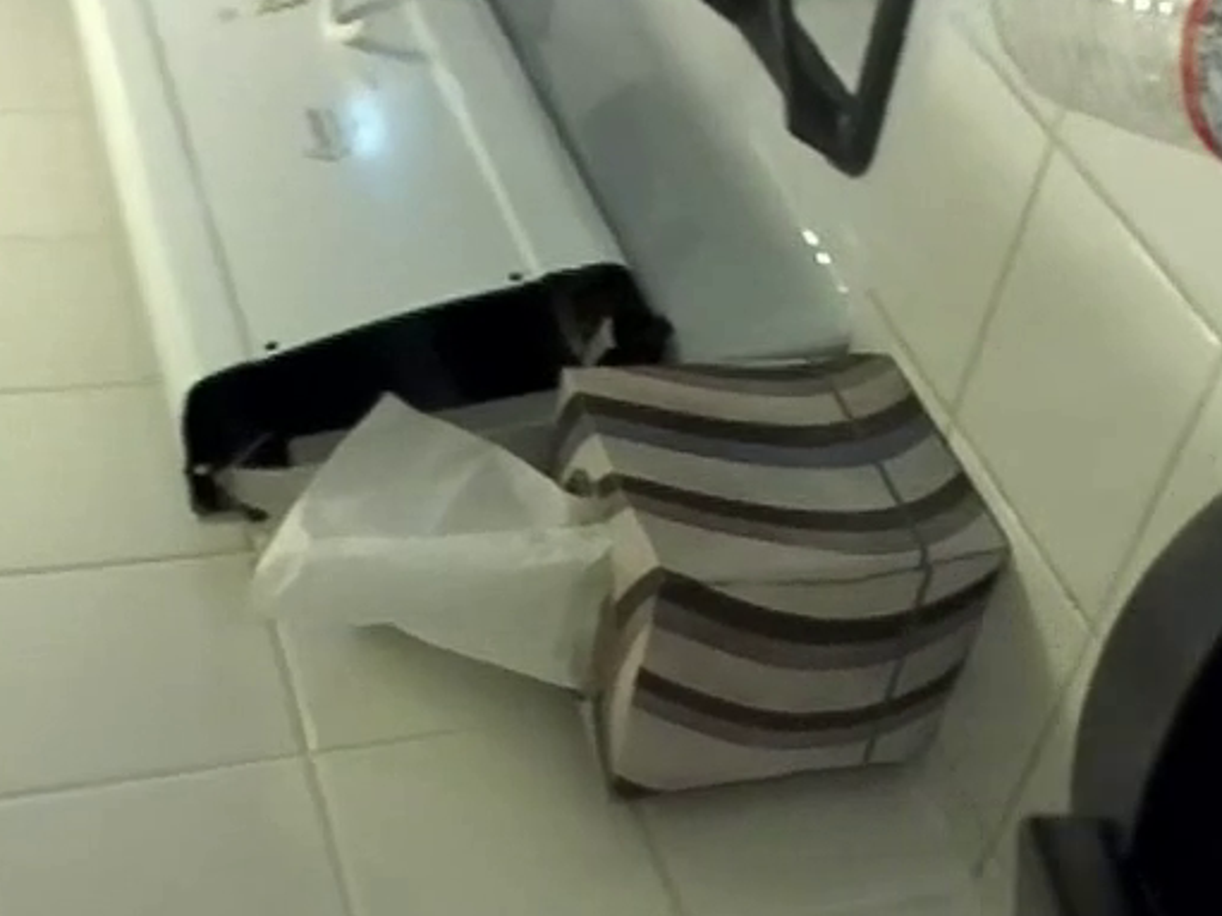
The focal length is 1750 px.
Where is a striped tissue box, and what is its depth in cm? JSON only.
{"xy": [807, 558], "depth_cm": 57.9}
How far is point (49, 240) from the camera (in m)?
0.813
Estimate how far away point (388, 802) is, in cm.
62.3
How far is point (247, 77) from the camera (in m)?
0.733
